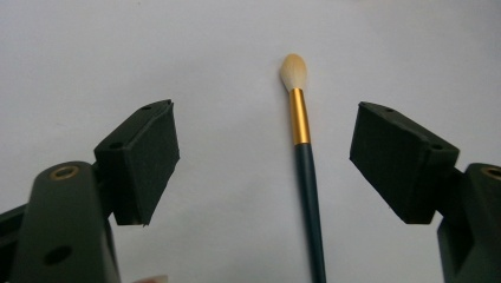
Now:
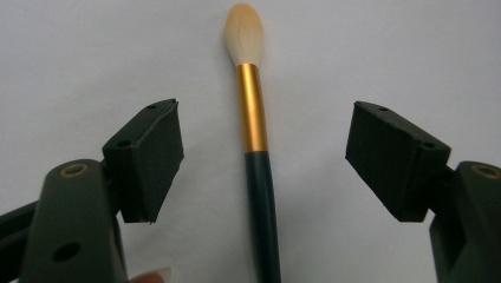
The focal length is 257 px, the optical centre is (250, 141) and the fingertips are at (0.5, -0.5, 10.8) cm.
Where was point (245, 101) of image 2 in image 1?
[295, 111]
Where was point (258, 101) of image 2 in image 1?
[304, 112]
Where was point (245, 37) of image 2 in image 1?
[296, 71]
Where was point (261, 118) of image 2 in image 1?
[306, 122]
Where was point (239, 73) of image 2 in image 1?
[291, 95]
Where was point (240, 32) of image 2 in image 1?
[293, 68]
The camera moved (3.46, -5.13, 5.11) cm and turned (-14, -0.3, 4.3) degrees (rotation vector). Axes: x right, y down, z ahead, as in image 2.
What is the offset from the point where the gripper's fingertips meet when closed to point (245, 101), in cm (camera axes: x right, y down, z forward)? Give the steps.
Same point in image 1: (295, 111)
Lens distortion: small
Corrected for the turn = (295, 111) rotated by (14, 0.3, -4.3) degrees = (294, 40)
Parallax in y = 40 - 101 = -61 px
Pixels from centre = 40 - 141 = -101 px
Depth = (focal length * move down - pixels from centre * move ahead) / parallax = (257 * (-5.13) - (-101) * 5.11) / (-61) = (-1318.41 - (-516.11)) / (-61) = -802.3 / (-61) = 13.2 cm
Right of the camera = (x - centre x) * depth / focal length = (245 - 250) * 13.2 / 257 = -0.3 cm
Down from the camera = (y - centre y) * depth / focal length = (101 - 141) * 13.2 / 257 = -2.1 cm
Offset = (right, down, depth) - fingertips = (-0.3, -2.1, 13.2) - (0.5, -0.5, 10.8) = (-0.8, -1.6, 2.4) cm
Would closing now pinch that exact spot? no
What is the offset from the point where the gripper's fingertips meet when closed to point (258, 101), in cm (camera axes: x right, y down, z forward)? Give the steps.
Same point in image 1: (304, 112)
Lens distortion: small
Corrected for the turn = (304, 112) rotated by (14, 0.3, -4.3) degrees = (304, 41)
Parallax in y = 41 - 101 = -60 px
Pixels from centre = 41 - 141 = -100 px
Depth = (focal length * move down - pixels from centre * move ahead) / parallax = (257 * (-5.13) - (-100) * 5.11) / (-60) = (-1318.41 - (-511)) / (-60) = -807.41 / (-60) = 13.5 cm
Right of the camera = (x - centre x) * depth / focal length = (258 - 250) * 13.5 / 257 = 0.4 cm
Down from the camera = (y - centre y) * depth / focal length = (101 - 141) * 13.5 / 257 = -2.1 cm
Offset = (right, down, depth) - fingertips = (0.4, -2.1, 13.5) - (0.5, -0.5, 10.8) = (-0.1, -1.6, 2.7) cm
Would closing now pinch that exact spot? no
